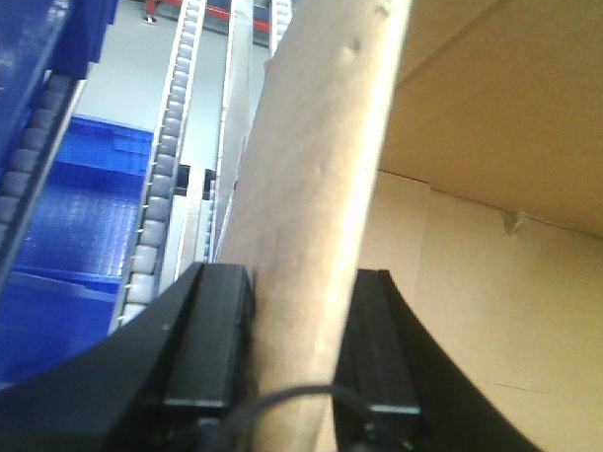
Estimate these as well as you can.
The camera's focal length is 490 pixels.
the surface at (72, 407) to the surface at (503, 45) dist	18.9 cm
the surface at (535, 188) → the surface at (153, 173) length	44.3 cm
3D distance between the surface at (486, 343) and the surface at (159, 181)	41.9 cm
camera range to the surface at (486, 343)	36.3 cm
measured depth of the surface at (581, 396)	37.8 cm
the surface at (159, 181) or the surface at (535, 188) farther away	the surface at (159, 181)
